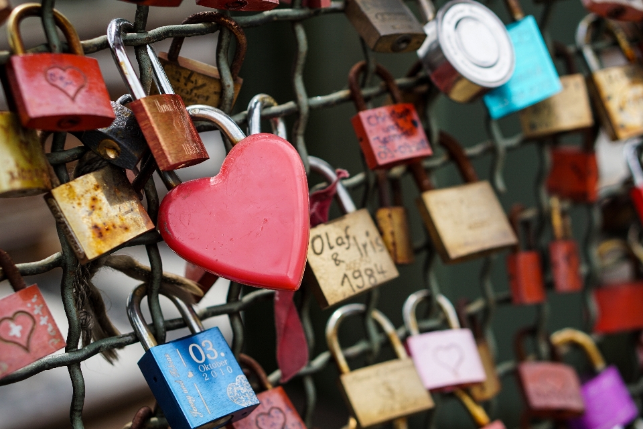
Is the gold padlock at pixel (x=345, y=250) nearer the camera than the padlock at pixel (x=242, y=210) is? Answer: Nope.
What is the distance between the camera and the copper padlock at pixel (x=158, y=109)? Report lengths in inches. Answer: 14.5 in.
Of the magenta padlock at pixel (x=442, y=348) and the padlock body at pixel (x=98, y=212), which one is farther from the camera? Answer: The magenta padlock.
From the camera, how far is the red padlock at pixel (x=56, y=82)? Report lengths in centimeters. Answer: 34.6 cm.
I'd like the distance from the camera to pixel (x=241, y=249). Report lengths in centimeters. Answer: 37.0 cm.
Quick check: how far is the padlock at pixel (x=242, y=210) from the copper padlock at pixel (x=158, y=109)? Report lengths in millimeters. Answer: 53 mm.
